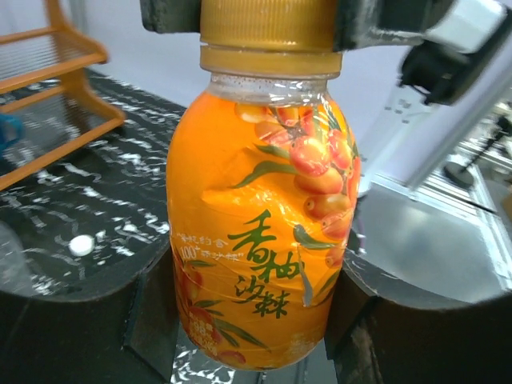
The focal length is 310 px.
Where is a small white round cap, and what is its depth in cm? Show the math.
Pixel: (82, 244)
Endpoints: (81, 235), (81, 256)
Size in the image = 256 - 235 = 21 px
Actual size ≈ 3.5 cm
Depth = focal length · actual size / size in the image = 310 · 3.5 / 21 = 51.7 cm
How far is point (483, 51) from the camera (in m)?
0.383
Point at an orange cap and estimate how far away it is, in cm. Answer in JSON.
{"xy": [264, 38], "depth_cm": 7.1}
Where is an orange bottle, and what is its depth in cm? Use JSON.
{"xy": [264, 163], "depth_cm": 7.8}
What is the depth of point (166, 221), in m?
0.589
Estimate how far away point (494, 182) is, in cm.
108.7
